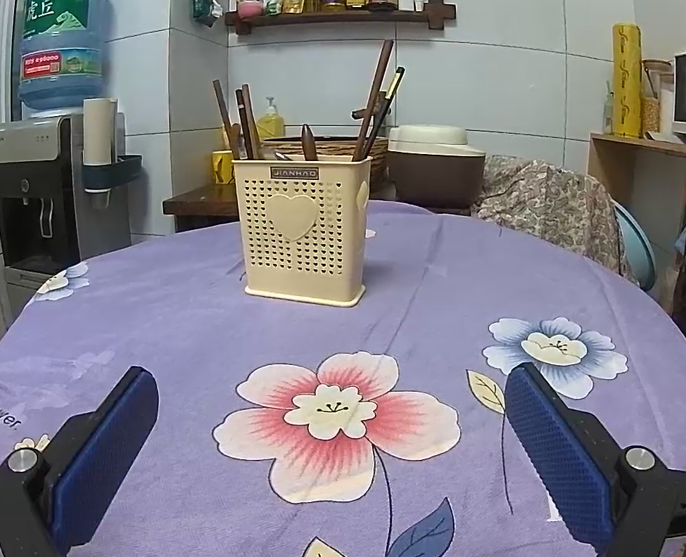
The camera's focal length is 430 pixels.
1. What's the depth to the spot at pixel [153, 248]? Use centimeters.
From the lens, the spot at pixel [153, 248] is about 64 centimetres away.
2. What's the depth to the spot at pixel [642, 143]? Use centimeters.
From the lens, the spot at pixel [642, 143] is about 92 centimetres away.
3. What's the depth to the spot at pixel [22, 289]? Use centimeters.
From the lens, the spot at pixel [22, 289] is about 98 centimetres away.
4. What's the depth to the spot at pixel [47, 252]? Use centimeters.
From the lens, the spot at pixel [47, 252] is about 98 centimetres away.
